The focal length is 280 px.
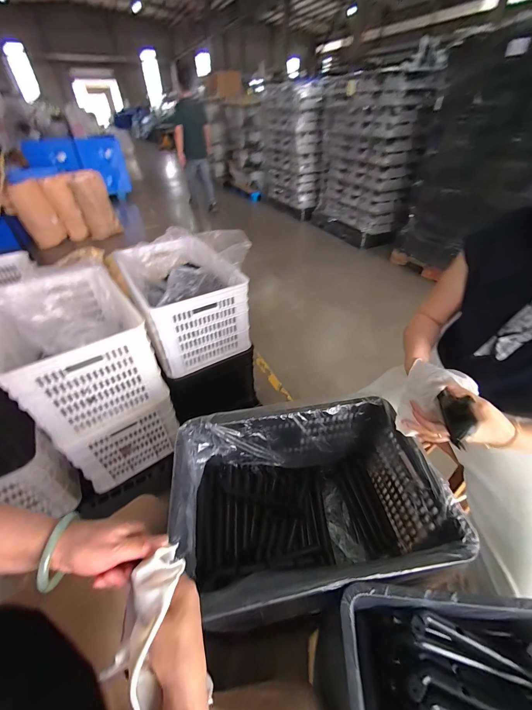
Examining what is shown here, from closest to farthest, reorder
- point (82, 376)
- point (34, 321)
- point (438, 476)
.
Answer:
point (438, 476), point (82, 376), point (34, 321)

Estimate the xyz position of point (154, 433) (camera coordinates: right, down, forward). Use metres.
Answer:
(-0.408, 0.285, 1.006)

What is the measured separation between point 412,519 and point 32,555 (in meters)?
0.710

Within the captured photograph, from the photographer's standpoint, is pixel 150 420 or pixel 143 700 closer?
pixel 143 700

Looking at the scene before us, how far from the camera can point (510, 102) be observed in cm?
170.4

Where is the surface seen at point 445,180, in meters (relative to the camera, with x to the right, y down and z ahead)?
(1.395, -1.356, 2.143)

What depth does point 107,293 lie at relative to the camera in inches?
41.47

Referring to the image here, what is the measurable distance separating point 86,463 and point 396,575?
90.8 centimetres

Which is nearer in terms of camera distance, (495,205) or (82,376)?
(82,376)

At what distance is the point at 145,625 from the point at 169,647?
0.112 ft

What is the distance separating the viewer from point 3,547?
307 millimetres

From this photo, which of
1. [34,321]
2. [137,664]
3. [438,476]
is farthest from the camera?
[34,321]

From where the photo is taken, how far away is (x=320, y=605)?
0.535m

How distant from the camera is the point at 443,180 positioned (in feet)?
7.068

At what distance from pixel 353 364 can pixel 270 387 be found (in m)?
0.581

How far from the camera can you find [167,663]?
28.4 cm

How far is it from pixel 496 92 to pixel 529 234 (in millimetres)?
929

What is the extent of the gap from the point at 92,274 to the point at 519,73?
8.580 ft

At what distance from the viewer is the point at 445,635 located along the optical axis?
44.1cm

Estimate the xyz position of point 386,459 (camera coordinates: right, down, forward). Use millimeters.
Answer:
(326, 281, 743)

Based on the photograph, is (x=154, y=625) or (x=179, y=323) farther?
(x=179, y=323)

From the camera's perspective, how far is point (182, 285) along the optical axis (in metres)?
0.917

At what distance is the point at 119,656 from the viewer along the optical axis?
0.295 m
